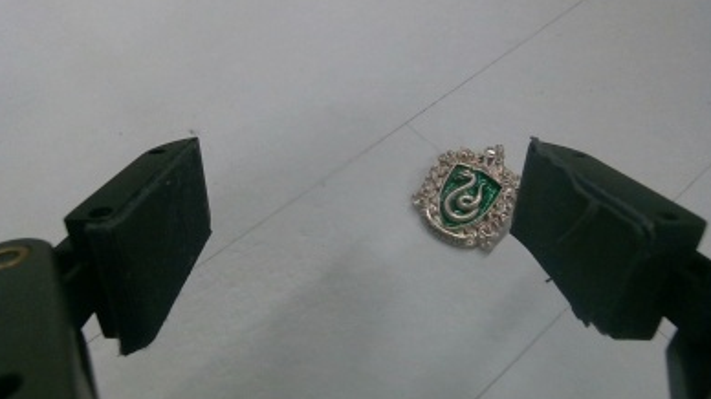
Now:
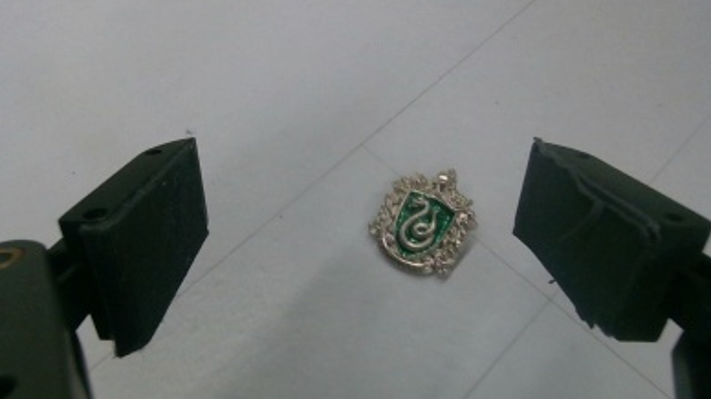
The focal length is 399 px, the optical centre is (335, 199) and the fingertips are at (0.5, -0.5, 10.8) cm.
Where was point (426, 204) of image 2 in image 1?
[473, 176]
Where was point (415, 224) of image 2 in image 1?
[460, 196]
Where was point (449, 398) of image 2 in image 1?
[491, 367]
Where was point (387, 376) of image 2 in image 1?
[426, 342]
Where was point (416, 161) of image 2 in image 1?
[461, 141]
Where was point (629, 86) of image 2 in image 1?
[677, 84]
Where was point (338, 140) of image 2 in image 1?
[383, 117]
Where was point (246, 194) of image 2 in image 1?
[289, 162]
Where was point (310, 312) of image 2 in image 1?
[349, 275]
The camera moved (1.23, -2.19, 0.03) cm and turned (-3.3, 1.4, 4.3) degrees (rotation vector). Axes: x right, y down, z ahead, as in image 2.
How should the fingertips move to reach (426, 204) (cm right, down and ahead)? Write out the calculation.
Match in image 1: (473, 176)
Lens distortion: small
Without the rotation = (473, 176) rotated by (3.3, -1.4, -4.3) degrees = (460, 143)
Parallax in y = 143 − 204 = -61 px
Pixels from centre = 143 − 199 = -56 px
Depth = (focal length × move down − pixels from centre × move ahead) / parallax = (399 × (-2.19) − (-56) × 0.03) / (-61) = (-873.81 − (-1.68)) / (-61) = -872.13 / (-61) = 14.3 cm
Right of the camera = (x − centre x) × depth / focal length = (426 − 335) × 14.3 / 399 = 3.3 cm
Down from the camera = (y − centre y) × depth / focal length = (204 − 199) × 14.3 / 399 = 0.2 cm
From the fingertips = (right, down, depth) − fingertips = (3.3, 0.2, 14.3) − (0.5, -0.5, 10.8) = (2.8, 0.7, 3.5) cm
Would closing now pinch that exact spot? no
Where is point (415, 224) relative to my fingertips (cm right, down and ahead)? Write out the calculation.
Match in image 1: (460, 196)
Lens distortion: small
Without the rotation = (460, 196) rotated by (3.3, -1.4, -4.3) degrees = (448, 164)
Parallax in y = 164 − 224 = -60 px
Pixels from centre = 164 − 199 = -35 px
Depth = (focal length × move down − pixels from centre × move ahead) / parallax = (399 × (-2.19) − (-35) × 0.03) / (-60) = (-873.81 − (-1.05)) / (-60) = -872.76 / (-60) = 14.5 cm
Right of the camera = (x − centre x) × depth / focal length = (415 − 335) × 14.5 / 399 = 2.9 cm
Down from the camera = (y − centre y) × depth / focal length = (224 − 199) × 14.5 / 399 = 0.9 cm
From the fingertips = (right, down, depth) − fingertips = (2.9, 0.9, 14.5) − (0.5, -0.5, 10.8) = (2.4, 1.4, 3.7) cm
Would closing now pinch that exact spot? no
